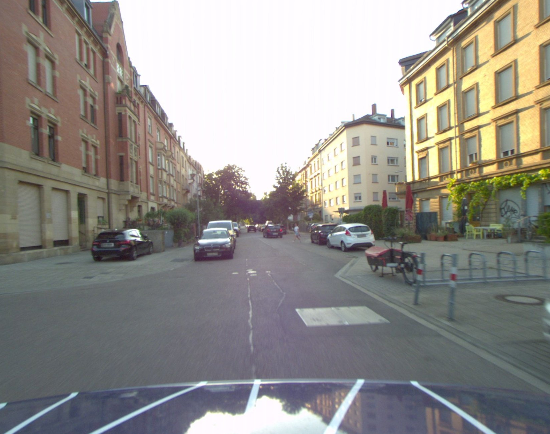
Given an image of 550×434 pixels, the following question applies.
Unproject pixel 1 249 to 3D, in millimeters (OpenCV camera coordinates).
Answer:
(-11735, 1388, 12370)

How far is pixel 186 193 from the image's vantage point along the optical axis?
2211 inches

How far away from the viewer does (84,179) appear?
19.4 m

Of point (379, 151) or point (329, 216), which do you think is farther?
point (329, 216)

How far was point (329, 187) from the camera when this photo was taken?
58.7 meters

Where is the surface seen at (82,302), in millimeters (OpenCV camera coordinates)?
(-4488, 1996, 6773)

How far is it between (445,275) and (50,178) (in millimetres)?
18446

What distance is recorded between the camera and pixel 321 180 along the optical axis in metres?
63.6

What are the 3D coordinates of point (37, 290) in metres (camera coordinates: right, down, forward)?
(-7.10, 2.19, 8.62)

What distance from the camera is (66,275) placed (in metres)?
10.5

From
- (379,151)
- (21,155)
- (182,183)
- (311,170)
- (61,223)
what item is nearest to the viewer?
(21,155)

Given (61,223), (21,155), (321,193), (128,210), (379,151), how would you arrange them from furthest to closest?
(321,193)
(379,151)
(128,210)
(61,223)
(21,155)

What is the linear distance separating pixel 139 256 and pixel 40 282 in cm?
557

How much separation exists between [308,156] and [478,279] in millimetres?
69939

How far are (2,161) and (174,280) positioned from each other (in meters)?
10.2

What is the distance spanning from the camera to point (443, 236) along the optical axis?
1901 cm

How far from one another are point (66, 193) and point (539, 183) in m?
27.4

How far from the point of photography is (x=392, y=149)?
161 feet

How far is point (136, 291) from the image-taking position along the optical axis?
7.80m

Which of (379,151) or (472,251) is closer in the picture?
(472,251)

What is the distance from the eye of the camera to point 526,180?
1855 centimetres

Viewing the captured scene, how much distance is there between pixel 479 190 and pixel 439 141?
6195 millimetres

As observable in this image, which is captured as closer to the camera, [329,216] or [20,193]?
[20,193]
